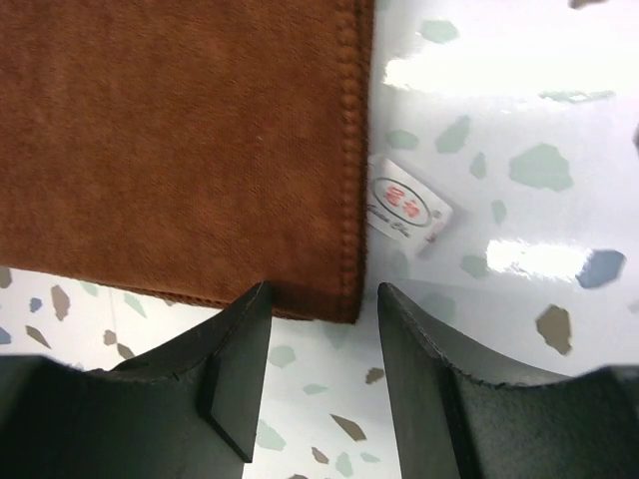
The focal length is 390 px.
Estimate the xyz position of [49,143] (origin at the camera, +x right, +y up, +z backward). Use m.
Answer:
(-0.119, 0.044, -0.167)

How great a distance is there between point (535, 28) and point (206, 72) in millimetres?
110

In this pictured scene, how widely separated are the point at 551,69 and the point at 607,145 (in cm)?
3.0

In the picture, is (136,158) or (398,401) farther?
(136,158)

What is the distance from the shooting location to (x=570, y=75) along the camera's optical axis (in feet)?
0.392

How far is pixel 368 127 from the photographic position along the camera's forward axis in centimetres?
13.9

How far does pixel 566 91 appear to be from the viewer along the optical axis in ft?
0.397

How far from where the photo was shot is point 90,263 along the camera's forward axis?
173 millimetres

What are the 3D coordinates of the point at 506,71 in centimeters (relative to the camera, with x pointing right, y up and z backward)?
(5.7, 5.6, -12.4)

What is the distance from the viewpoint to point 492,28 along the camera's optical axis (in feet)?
0.400

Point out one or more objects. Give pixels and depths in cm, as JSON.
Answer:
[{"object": "towel", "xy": [180, 150], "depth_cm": 15.2}, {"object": "white care label", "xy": [404, 208], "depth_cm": 14.4}]

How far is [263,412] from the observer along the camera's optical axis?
0.189 metres

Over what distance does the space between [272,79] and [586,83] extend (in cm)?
10.0

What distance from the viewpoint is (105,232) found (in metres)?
0.168

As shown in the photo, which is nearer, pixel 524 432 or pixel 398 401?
pixel 524 432

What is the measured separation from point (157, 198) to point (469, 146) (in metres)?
0.121

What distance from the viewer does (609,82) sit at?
4.62 inches
